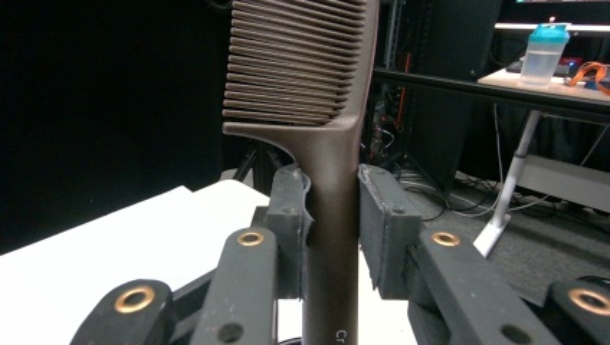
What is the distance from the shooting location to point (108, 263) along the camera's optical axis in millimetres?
364

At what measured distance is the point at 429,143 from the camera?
5.420ft

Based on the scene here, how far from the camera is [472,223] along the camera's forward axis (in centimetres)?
150.3

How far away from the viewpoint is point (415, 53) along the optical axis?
1.72m

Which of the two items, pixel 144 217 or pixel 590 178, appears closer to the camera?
pixel 144 217

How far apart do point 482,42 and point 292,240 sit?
141.3 centimetres

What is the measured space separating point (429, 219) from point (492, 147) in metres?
0.50

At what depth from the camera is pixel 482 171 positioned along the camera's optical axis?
1.67 meters

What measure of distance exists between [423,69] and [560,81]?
0.82 metres

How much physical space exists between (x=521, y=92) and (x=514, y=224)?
981 millimetres

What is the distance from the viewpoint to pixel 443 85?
2.805 ft

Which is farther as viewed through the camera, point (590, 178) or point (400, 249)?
point (590, 178)

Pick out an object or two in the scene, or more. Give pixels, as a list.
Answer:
- smooth brown comb (317, 94)

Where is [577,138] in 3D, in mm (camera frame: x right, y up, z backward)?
(1250, 152, -1420)

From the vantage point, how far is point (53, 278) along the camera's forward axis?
34.3cm

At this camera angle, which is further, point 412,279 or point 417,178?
point 417,178

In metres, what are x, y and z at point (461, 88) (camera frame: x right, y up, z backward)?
(0.420, 0.224, -0.834)

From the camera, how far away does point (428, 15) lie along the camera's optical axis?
5.250ft
